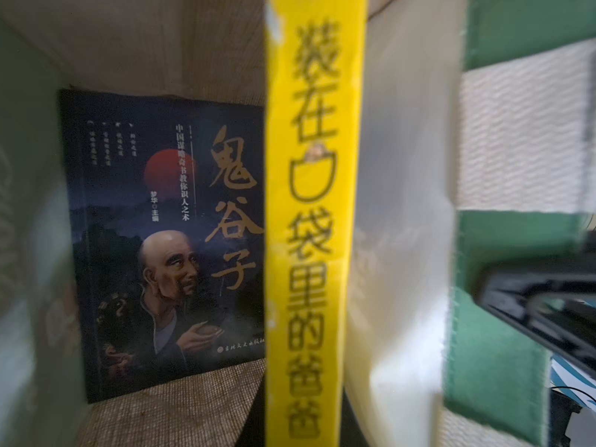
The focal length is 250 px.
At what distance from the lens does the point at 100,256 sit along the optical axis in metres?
0.177

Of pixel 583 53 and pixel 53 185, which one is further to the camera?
pixel 53 185

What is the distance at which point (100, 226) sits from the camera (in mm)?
175

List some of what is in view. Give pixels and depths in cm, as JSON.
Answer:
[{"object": "dark book", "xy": [159, 232], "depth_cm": 19.0}]

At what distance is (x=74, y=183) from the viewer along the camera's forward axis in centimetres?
16.6

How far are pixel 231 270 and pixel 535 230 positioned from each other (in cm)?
19.5

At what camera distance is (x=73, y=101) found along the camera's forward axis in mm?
157

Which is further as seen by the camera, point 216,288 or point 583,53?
point 216,288

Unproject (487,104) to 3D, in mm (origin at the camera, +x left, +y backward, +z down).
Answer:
(-58, -75, -34)

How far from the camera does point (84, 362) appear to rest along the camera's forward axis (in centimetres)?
18.1

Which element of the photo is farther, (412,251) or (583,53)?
(412,251)

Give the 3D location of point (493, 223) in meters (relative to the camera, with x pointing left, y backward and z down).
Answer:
(-0.063, -0.080, 0.000)

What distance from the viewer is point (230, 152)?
20.4cm

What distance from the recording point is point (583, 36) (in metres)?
0.063

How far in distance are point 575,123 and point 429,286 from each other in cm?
6.0

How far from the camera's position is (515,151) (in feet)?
0.239

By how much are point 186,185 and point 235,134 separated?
0.054 m

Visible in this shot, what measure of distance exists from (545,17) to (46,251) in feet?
0.774
